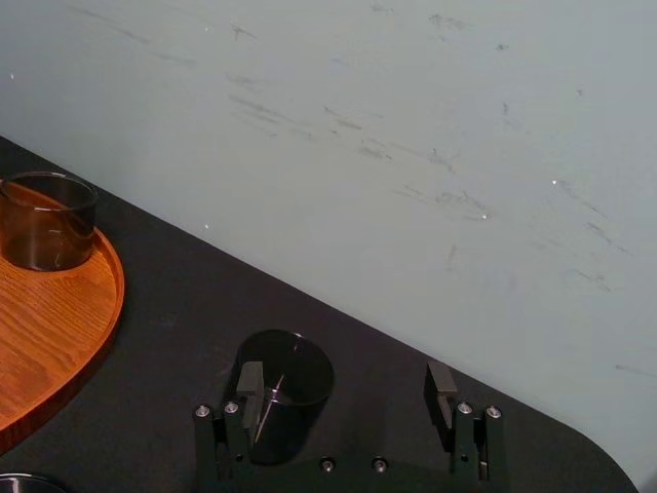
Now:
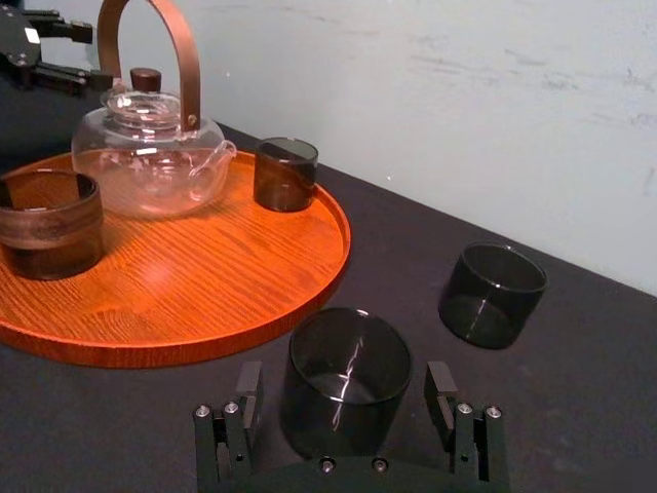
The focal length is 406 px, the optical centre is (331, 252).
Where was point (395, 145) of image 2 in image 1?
[212, 191]
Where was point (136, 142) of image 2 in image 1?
out of view
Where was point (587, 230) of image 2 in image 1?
[400, 300]
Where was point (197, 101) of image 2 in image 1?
out of view
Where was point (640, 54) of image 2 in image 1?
[442, 137]
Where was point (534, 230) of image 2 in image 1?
[352, 296]
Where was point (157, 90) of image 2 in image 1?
out of view
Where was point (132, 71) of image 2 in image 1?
out of view
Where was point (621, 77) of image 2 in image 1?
[428, 155]
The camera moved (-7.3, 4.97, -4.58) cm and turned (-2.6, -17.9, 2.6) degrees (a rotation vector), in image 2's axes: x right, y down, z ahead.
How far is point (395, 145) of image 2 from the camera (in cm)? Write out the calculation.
In image 1: (212, 191)
Lens distortion: small
Corrected for the turn = (212, 191) rotated by (2.6, 17.9, -2.6) degrees = (339, 177)
Parallax in x = 339 - 395 = -56 px
Pixels from centre = 339 - 331 = 8 px
Depth = (focal length * move right - pixels from centre * move ahead) / parallax = (406 * (-7.3) - 8 * (-4.58)) / (-56) = (-2963.8 - (-36.64)) / (-56) = -2927.16 / (-56) = 52.3 cm
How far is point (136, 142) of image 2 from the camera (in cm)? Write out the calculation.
In image 1: out of view, so can't triangulate
Estimated depth ≈ 34.5 cm
